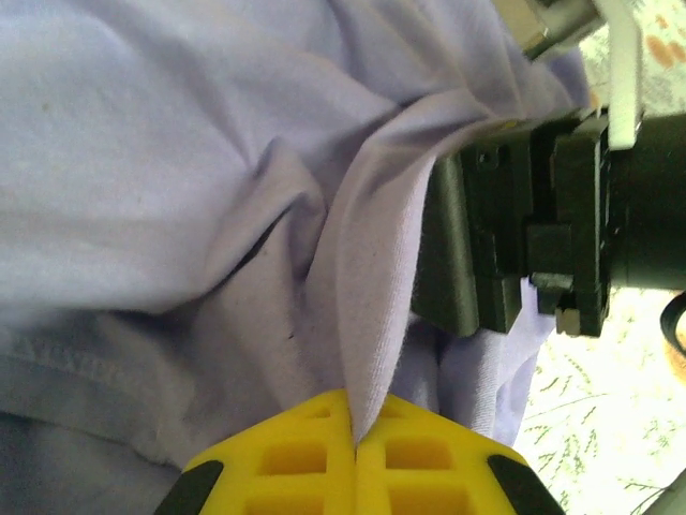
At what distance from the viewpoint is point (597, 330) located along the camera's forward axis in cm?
12.0

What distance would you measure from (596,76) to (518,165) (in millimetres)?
323

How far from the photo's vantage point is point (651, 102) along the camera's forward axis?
0.385 meters

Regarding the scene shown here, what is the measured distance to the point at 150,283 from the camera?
0.145 meters

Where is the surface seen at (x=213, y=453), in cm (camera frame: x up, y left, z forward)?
(-3.2, 2.2, 6.7)

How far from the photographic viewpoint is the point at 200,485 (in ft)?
0.192

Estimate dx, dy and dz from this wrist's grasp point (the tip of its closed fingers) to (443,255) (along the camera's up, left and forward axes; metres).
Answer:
(0.035, -0.029, 0.038)

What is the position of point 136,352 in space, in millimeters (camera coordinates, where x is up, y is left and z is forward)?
(-33, 74, 145)

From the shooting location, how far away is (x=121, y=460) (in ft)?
0.451

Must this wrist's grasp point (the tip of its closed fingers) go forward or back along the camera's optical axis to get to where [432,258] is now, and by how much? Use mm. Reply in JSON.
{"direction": "forward", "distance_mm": 42}

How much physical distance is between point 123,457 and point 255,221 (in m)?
0.092

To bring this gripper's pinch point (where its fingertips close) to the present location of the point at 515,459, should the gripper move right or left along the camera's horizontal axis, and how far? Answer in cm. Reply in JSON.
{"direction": "right", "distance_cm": 2.4}

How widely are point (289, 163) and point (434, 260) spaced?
0.255 feet

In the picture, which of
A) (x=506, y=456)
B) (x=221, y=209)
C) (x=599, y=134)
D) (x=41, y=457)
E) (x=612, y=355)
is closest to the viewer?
(x=506, y=456)

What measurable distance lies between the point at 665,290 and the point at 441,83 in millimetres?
132

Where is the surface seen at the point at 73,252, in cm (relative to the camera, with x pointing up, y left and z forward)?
(0.2, 8.8, 13.3)

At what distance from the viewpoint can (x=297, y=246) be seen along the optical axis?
0.163 m

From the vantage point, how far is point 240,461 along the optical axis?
0.211ft

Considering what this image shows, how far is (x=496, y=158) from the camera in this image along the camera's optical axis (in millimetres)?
116

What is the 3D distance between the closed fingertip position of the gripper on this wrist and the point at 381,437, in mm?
23

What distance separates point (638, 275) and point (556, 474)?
0.446 ft

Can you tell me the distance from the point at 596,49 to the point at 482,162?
13.85 inches

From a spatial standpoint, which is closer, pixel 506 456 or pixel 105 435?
pixel 506 456

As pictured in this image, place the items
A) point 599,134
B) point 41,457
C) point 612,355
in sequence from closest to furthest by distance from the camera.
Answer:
point 599,134 < point 41,457 < point 612,355

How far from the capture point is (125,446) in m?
0.140

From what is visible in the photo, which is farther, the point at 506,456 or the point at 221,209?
the point at 221,209
